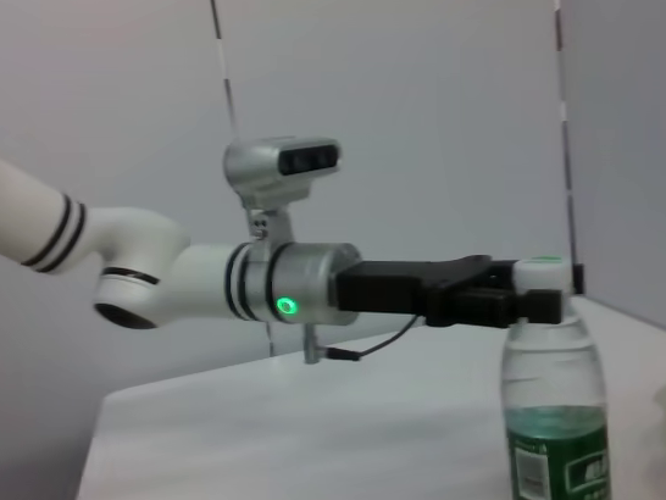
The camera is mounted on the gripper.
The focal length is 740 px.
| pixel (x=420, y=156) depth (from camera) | 89.8cm |
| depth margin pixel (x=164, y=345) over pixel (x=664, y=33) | 16.2cm |
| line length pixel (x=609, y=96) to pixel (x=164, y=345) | 58.3cm |
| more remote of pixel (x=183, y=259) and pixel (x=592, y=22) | Pixel (x=592, y=22) |
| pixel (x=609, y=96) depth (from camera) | 82.2cm |
